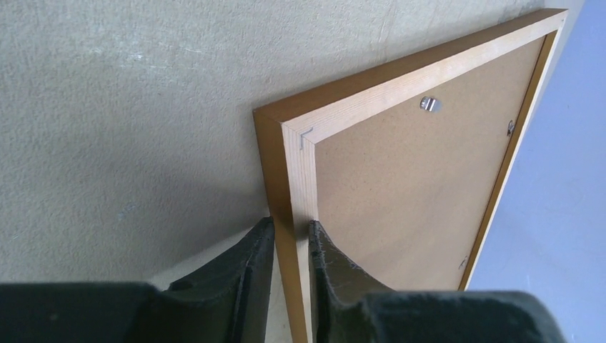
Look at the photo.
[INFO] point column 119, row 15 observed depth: 3 inches
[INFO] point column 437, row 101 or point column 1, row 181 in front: Point column 1, row 181
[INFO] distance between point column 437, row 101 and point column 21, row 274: 9 inches
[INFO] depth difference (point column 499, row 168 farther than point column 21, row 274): 11 inches
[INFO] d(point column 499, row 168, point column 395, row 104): 11 inches
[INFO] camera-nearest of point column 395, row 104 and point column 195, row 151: Point column 195, row 151
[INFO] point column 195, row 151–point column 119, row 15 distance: 2 inches
